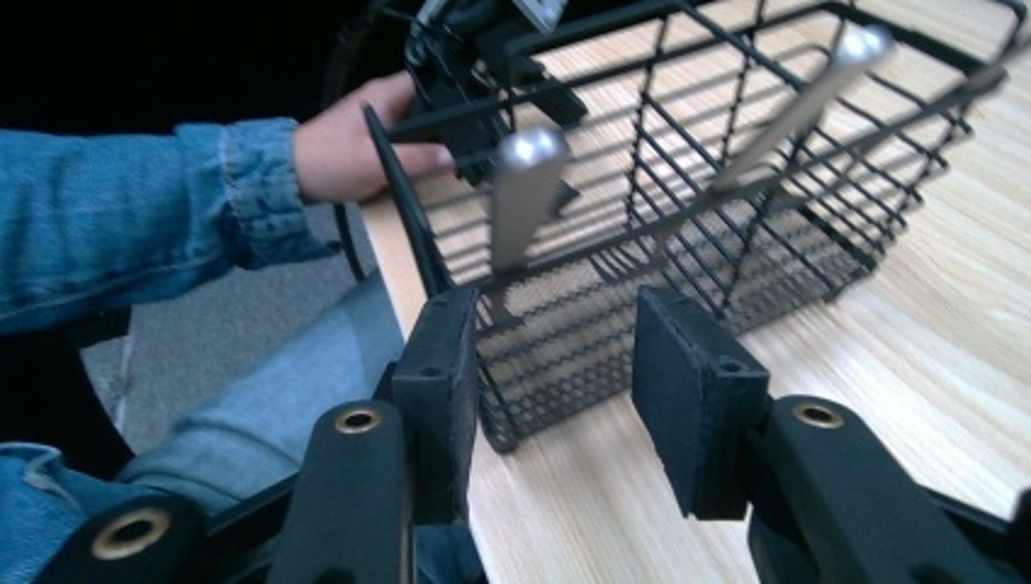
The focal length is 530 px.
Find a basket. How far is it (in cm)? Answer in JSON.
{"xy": [810, 259], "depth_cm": 28.6}
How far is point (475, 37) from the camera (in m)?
0.29
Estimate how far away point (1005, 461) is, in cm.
21.7
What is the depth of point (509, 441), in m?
0.24
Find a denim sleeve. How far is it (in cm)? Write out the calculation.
Position in the image: (137, 212)
Opposite edges: (156, 137), (164, 298)
Apparent span = √((164 − 156)² + (298 − 137)²) = 161 px
True span ≈ 10.1 cm
Distance = focal length × true span / apparent span = 530 × 10.1 / 161 = 33.2 cm
